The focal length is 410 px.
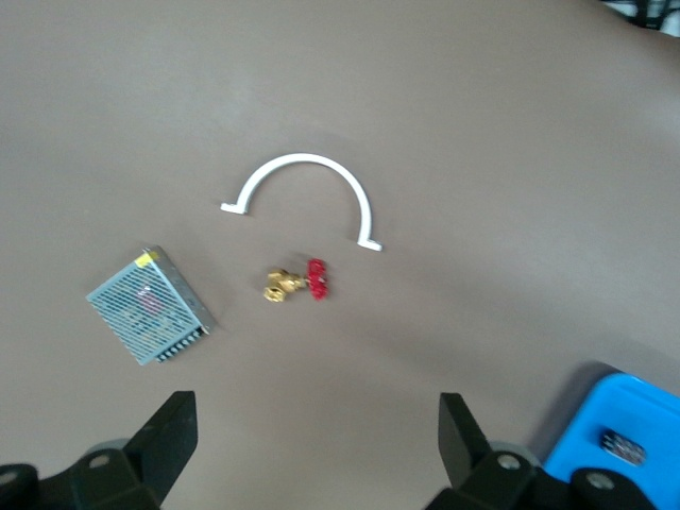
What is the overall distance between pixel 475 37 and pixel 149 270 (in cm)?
48.0

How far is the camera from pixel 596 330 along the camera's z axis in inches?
21.32

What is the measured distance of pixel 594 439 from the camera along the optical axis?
0.56m

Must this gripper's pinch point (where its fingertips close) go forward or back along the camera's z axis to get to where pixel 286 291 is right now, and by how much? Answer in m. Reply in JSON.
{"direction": "forward", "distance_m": 0.343}

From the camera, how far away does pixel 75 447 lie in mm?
579

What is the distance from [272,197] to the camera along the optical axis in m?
0.52

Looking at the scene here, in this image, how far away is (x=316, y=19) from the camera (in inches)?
19.06

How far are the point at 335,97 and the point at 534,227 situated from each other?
0.30 metres

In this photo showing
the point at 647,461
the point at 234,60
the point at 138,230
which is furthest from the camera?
the point at 647,461

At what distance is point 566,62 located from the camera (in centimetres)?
48.8

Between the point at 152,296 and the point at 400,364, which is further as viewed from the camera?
the point at 400,364

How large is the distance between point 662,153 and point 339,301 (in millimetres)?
442

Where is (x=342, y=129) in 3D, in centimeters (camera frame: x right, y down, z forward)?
(-0.1, -16.0, 50.4)

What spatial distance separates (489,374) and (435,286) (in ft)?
0.47

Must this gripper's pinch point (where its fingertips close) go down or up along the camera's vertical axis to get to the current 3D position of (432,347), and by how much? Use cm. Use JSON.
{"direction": "down", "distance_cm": 5.5}

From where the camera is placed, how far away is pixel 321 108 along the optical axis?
50.0 centimetres

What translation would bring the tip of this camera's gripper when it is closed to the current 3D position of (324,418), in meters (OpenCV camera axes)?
(-0.015, 0.156, 0.401)

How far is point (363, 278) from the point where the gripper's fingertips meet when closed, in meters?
0.37

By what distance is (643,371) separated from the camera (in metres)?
0.55

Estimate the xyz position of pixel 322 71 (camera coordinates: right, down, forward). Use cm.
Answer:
(-2.5, -22.6, 49.4)

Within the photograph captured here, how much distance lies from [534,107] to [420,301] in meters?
0.28

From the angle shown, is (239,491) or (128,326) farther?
(239,491)

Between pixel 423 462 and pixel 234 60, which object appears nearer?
pixel 234 60

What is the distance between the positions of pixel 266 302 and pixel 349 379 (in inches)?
6.02

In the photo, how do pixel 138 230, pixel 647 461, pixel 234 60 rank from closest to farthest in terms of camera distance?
pixel 234 60, pixel 138 230, pixel 647 461

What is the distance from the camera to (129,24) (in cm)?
48.7

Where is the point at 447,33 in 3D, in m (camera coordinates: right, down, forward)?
(0.124, -0.268, 0.485)
